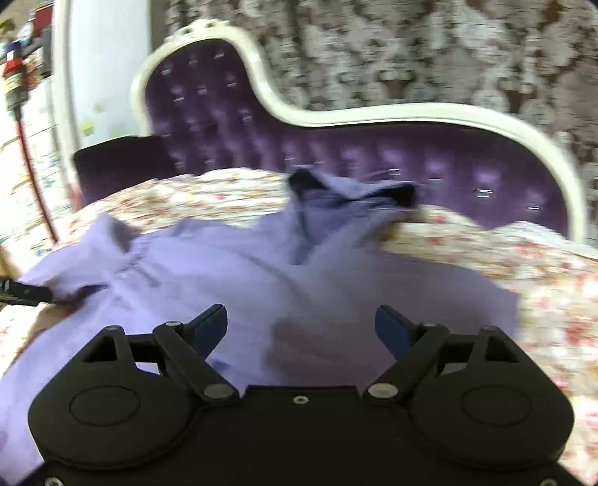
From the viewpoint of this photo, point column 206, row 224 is 35 cm away.
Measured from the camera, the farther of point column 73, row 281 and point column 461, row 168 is point column 461, row 168.
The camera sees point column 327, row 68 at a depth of 53 cm.
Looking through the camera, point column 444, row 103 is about 41 cm away.
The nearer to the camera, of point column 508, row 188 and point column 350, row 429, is point column 350, row 429.
